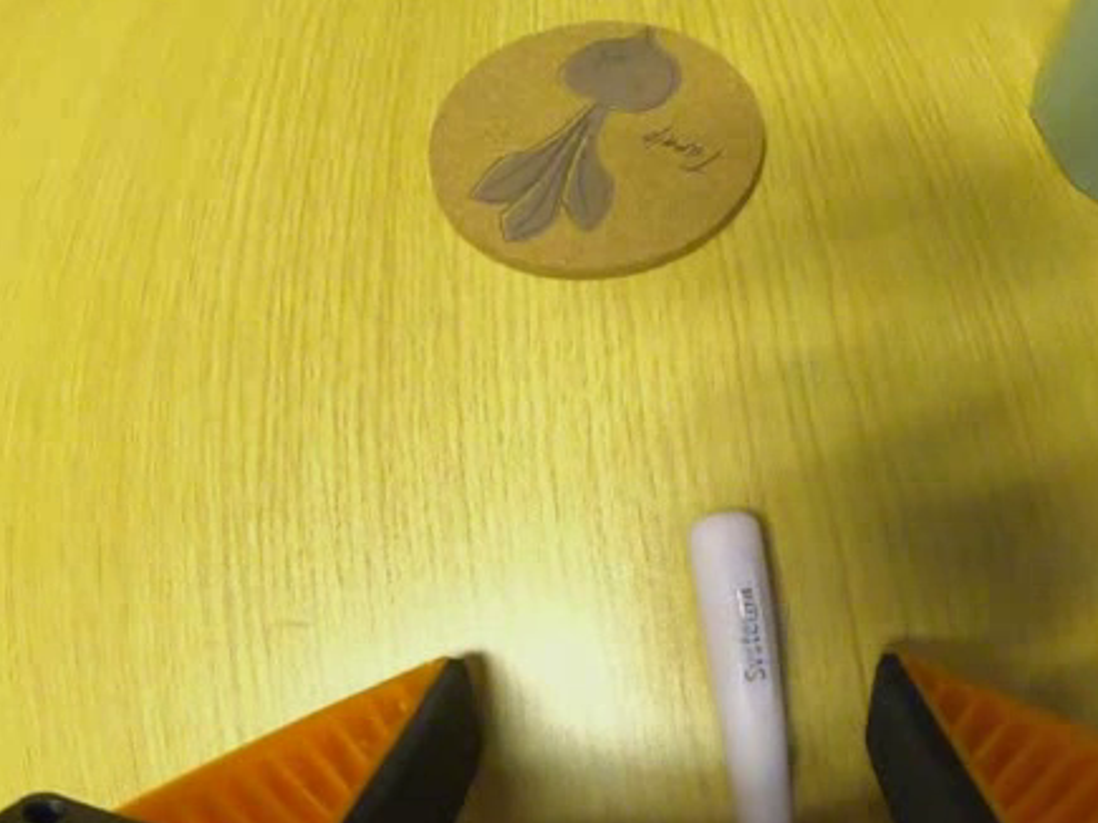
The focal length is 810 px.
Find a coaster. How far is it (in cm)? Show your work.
Location: (571, 198)
Edge pixels: (432, 148), (761, 148)
Span in pixels = 761 - 432 = 329 px
Real span ≈ 7.2 cm
Distance from the camera = focal length · real span / span in pixels = 810 · 7.2 / 329 = 17.7 cm
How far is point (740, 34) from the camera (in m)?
0.188
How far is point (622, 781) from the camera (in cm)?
12.4
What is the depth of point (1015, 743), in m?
0.098
